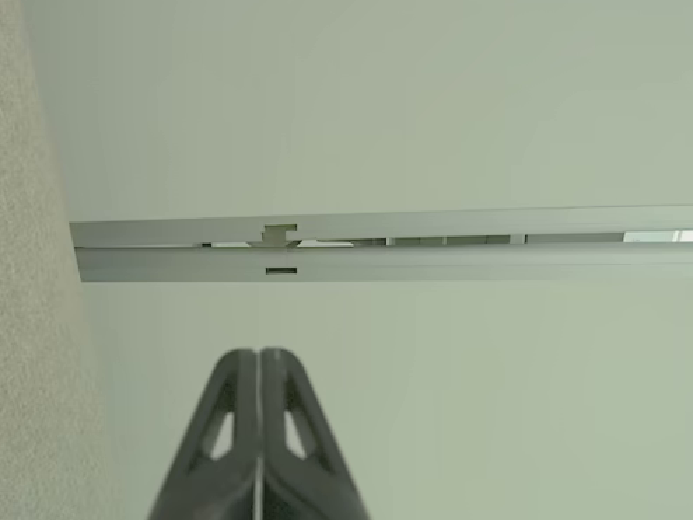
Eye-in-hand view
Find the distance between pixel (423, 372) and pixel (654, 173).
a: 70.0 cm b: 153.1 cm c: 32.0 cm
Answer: c: 32.0 cm
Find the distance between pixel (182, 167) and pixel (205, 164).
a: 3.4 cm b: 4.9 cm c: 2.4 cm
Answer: c: 2.4 cm
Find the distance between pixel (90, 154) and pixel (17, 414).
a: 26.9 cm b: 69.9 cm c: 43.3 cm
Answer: c: 43.3 cm
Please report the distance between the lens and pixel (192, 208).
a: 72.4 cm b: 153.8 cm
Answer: a: 72.4 cm
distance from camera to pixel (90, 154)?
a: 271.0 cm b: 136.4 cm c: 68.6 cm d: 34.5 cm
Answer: c: 68.6 cm
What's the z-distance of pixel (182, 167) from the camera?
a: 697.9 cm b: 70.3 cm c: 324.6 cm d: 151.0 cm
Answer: b: 70.3 cm
